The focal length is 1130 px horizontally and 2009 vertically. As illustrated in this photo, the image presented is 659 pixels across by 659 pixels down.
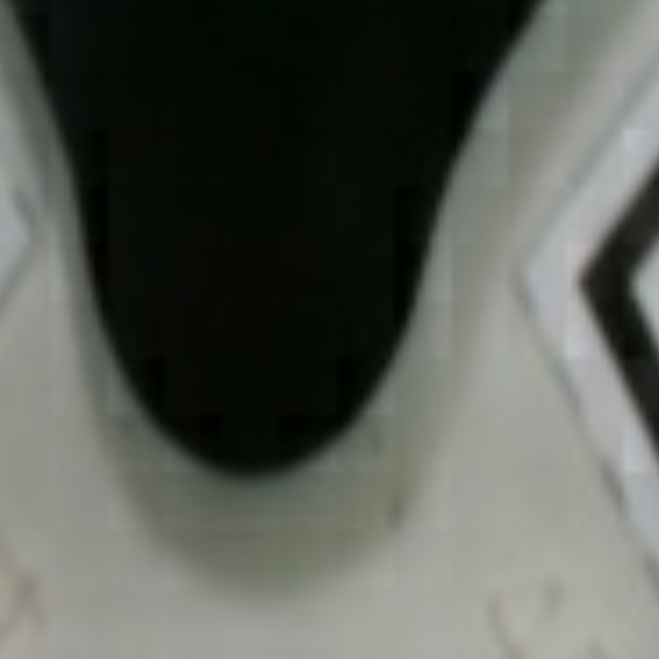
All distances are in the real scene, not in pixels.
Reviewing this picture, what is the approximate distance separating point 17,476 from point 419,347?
0.027 metres

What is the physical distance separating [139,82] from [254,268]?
1.5 cm

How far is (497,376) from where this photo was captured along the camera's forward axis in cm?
6.9

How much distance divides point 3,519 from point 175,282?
0.138ft

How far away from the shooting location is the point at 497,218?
70 millimetres

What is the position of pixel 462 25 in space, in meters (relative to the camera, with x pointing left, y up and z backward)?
(-0.012, 0.016, -0.107)

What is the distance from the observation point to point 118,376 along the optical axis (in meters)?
0.074

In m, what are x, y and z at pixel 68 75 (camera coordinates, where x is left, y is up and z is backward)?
(0.024, 0.013, -0.102)

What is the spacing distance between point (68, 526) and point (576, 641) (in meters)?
0.031

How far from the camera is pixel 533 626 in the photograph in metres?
0.072

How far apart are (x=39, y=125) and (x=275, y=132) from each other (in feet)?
0.133

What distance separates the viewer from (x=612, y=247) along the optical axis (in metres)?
0.069

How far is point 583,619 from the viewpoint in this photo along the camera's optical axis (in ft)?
0.236

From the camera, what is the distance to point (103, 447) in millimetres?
66

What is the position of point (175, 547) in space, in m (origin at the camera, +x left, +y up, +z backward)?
(0.009, -0.007, -0.068)

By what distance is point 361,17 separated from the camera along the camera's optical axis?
105 millimetres

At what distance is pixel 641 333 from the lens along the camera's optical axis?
0.070 m
